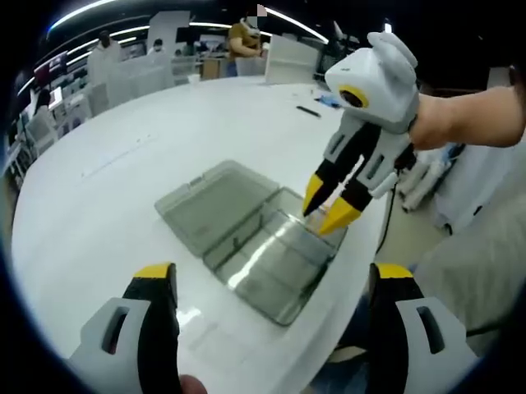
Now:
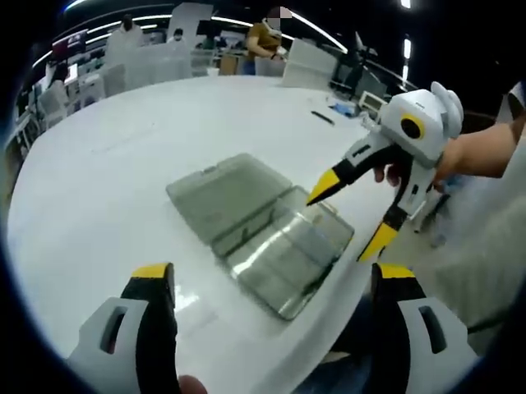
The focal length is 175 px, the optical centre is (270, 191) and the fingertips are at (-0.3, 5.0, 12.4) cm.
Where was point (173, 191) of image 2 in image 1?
[161, 207]
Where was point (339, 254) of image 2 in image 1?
[333, 254]
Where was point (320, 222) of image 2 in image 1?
[312, 221]
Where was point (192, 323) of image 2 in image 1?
[193, 337]
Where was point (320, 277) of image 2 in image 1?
[316, 278]
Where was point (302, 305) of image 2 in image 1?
[299, 308]
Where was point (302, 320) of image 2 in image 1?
[301, 324]
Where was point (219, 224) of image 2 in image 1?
[209, 236]
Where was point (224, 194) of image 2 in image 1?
[212, 205]
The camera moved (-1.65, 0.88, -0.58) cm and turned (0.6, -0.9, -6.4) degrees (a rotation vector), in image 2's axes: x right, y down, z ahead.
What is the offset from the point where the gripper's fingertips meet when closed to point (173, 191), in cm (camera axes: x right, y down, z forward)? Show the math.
Match in image 1: (161, 207)
Lens distortion: too large to triangulate
Estimated depth: about 22.9 cm
Right of the camera: about -14.3 cm
Down from the camera: about 0.0 cm
Offset = (right, down, depth) - fingertips = (-14.3, 0.0, 22.9) - (-0.3, 5.0, 12.4) = (-14.0, -5.0, 10.5) cm
Would the fingertips close on that exact spot? no
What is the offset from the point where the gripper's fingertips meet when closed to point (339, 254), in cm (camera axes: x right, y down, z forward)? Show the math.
Match in image 1: (333, 254)
Lens distortion: too large to triangulate
Estimated depth: about 19.6 cm
Right of the camera: about 8.6 cm
Down from the camera: about 7.9 cm
Offset = (right, down, depth) - fingertips = (8.6, 7.9, 19.6) - (-0.3, 5.0, 12.4) = (8.9, 2.9, 7.2) cm
Would the fingertips close on that exact spot? no
